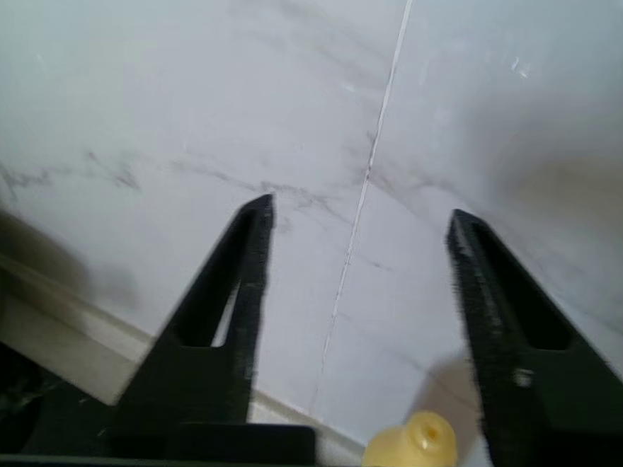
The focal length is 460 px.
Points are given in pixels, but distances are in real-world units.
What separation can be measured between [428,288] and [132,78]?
259mm

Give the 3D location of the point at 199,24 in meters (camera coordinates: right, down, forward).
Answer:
(-0.070, -0.132, 0.289)

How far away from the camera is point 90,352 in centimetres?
52.6

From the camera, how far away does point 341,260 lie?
1.118 ft

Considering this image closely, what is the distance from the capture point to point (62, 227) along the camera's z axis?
47.0cm

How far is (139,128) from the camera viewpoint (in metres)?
0.356

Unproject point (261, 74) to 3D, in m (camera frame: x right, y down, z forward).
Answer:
(-0.031, -0.100, 0.290)

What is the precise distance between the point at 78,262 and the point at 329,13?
0.385 meters

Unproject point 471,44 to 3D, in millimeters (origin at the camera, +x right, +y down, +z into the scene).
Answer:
(81, -96, 231)

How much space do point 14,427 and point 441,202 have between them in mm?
447

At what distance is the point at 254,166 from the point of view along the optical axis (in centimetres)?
33.1

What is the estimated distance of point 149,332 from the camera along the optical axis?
20.06 inches

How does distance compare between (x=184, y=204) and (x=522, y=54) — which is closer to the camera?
(x=522, y=54)

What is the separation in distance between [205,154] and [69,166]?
0.156m

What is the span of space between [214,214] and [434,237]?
176mm

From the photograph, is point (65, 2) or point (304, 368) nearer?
point (65, 2)

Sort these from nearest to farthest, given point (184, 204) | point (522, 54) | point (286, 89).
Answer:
point (522, 54)
point (286, 89)
point (184, 204)

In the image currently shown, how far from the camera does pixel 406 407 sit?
39.2 cm

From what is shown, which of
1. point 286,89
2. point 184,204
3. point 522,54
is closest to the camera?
point 522,54

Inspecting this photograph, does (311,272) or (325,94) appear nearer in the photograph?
(325,94)

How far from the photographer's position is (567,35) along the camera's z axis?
0.211m

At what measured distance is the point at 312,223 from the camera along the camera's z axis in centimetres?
33.5

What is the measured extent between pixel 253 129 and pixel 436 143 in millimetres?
123
